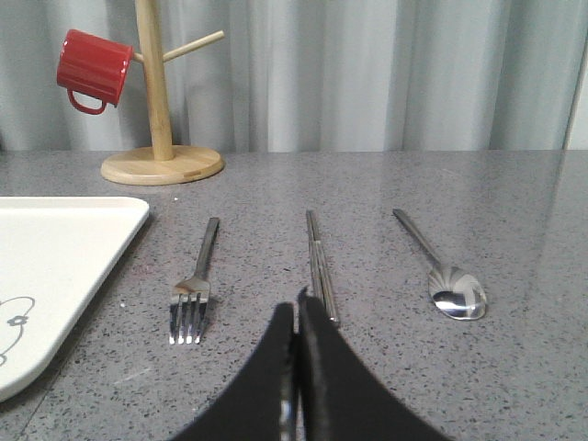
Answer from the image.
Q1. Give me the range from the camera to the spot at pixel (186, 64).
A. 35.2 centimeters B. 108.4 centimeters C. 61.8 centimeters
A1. C. 61.8 centimeters

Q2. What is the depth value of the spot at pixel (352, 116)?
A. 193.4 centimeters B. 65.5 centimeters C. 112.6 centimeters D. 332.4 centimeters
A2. B. 65.5 centimeters

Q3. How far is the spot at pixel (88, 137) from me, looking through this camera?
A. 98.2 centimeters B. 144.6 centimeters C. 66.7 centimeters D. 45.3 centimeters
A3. C. 66.7 centimeters

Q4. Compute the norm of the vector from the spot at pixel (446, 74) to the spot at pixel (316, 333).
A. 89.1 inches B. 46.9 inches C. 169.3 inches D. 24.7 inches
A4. D. 24.7 inches

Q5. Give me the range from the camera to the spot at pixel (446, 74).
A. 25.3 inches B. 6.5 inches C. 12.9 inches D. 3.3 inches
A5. A. 25.3 inches

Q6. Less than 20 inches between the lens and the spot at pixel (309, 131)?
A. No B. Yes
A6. A. No

